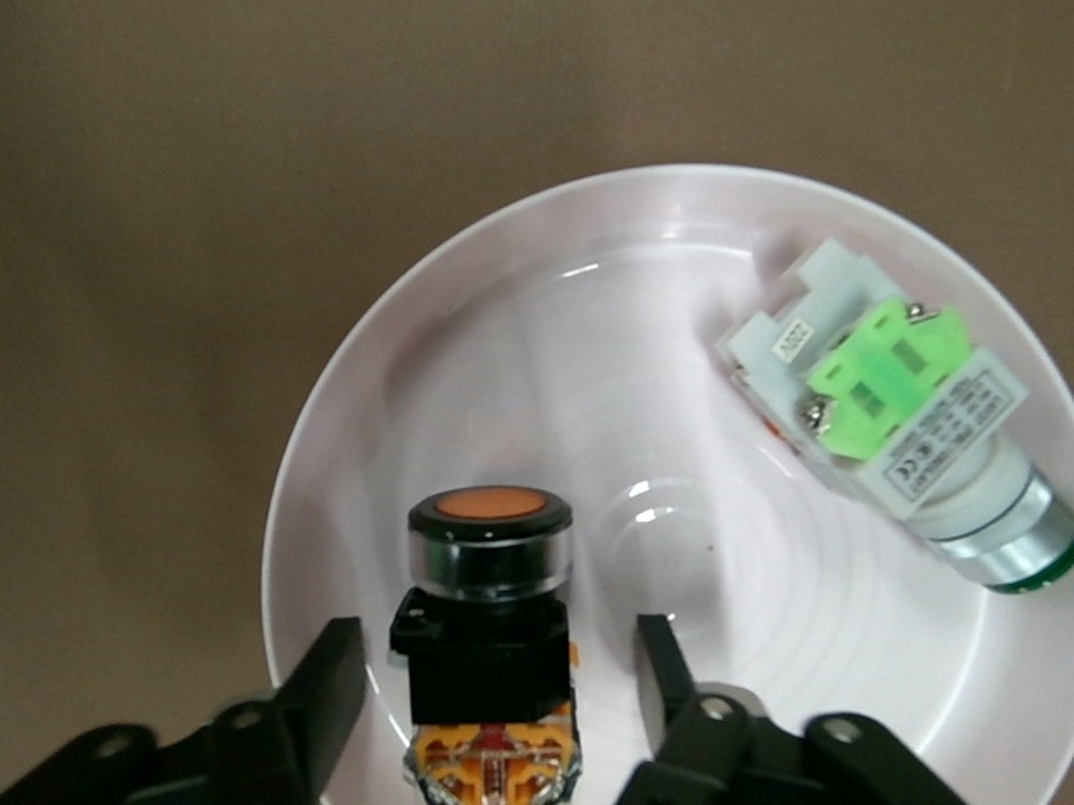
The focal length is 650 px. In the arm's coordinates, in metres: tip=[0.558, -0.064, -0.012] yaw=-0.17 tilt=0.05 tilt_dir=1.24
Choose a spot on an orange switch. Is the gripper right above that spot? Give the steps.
Orange switch: pixel (489, 644)
Where the gripper would land: (498, 641)
Gap right in the image ≈ -0.001 m
Gap up in the image ≈ 0.015 m
Image right, in the arm's axes = (cos(yaw), sin(yaw)) = (cos(-0.17), sin(-0.17)) = (0.986, -0.169)
Image up, in the arm's axes = (-sin(yaw), cos(yaw)) = (0.169, 0.986)
Move = gap right × image right + gap up × image up = -0.001 × (0.986, -0.169) + 0.015 × (0.169, 0.986) = (0.002, 0.015) m
Goal = tip + move = (0.558, -0.064) + (0.002, 0.015) = (0.560, -0.049) m
Length of the move = √(0.002² + 0.015²) = 0.015 m
Lined up (within 0.02 m)? 0.015 < 0.02, so yes
